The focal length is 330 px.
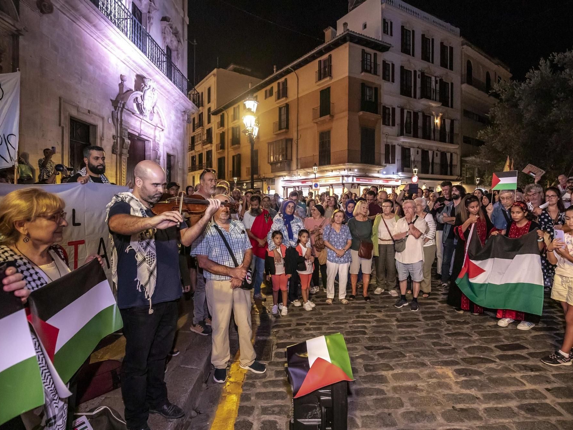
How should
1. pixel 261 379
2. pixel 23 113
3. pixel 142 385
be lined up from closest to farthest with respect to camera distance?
1. pixel 142 385
2. pixel 261 379
3. pixel 23 113

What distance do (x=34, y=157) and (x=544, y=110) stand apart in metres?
20.7

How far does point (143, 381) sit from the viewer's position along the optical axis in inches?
105

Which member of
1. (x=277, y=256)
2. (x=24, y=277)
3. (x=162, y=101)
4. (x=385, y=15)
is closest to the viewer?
(x=24, y=277)

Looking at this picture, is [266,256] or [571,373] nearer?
[571,373]

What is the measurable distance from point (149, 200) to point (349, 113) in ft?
88.3

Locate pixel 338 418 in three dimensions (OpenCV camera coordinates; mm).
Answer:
(368, 1447, 2341)

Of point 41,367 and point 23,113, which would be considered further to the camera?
point 23,113

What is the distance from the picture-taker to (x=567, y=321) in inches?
166

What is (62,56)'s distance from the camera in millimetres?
8330

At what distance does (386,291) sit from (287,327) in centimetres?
316

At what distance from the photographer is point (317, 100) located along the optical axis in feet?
98.3

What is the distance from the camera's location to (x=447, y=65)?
3322cm

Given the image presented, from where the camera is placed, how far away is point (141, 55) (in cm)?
1161

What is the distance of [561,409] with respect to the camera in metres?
3.19

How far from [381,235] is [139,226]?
5.82 meters

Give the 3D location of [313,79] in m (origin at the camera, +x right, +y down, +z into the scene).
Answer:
(2.43, -12.38, 30.05)

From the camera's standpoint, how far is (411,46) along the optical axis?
30649mm

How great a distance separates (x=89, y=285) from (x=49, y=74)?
8.12 m

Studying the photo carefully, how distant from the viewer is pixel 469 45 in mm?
34539

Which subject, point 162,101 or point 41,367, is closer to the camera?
point 41,367

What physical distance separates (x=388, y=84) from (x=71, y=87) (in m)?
27.0

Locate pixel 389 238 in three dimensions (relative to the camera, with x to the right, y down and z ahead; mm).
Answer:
(2212, 502, 7135)
